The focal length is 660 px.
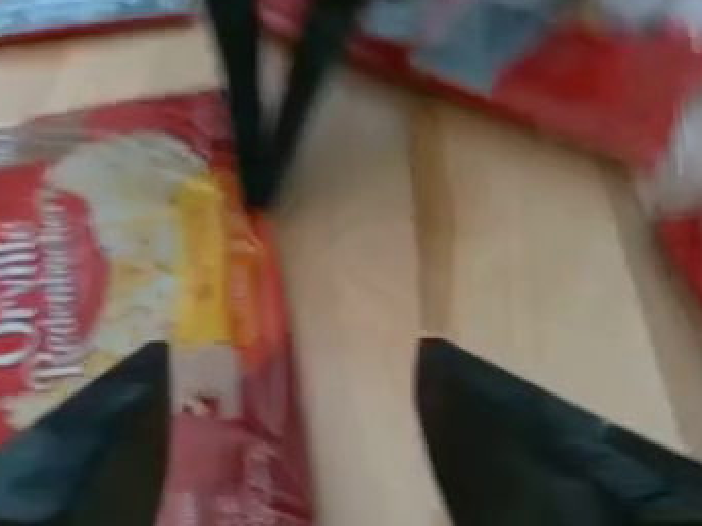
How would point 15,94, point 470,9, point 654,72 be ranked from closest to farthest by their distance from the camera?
point 654,72, point 470,9, point 15,94

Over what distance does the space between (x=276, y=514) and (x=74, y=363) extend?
0.063 meters

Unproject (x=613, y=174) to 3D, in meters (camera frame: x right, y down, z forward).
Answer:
(0.066, -0.023, 0.183)

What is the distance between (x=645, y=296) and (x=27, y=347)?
0.149 m

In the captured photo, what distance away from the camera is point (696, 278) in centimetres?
15.3

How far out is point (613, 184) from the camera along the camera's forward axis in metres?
0.181

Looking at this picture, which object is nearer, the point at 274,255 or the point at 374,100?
the point at 274,255

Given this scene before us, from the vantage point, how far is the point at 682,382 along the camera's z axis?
0.484 ft

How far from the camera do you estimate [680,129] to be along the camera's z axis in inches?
7.08

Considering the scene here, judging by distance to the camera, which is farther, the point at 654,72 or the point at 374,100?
the point at 374,100

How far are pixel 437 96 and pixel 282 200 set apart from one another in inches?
2.32

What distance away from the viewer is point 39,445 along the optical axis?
0.213 ft

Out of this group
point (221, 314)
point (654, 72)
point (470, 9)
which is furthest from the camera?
point (470, 9)

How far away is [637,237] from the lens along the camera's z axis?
170mm

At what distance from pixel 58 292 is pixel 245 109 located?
0.072m

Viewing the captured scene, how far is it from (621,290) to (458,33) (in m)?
0.094

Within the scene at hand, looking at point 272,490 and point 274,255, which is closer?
point 272,490

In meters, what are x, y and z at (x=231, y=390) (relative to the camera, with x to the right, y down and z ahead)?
(-0.027, 0.029, 0.147)

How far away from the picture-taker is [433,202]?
0.613 ft

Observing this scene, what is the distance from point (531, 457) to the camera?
0.077m

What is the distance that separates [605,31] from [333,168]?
0.273ft

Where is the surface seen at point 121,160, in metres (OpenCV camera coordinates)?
(-0.072, -0.033, 0.200)

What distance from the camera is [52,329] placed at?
16.3cm
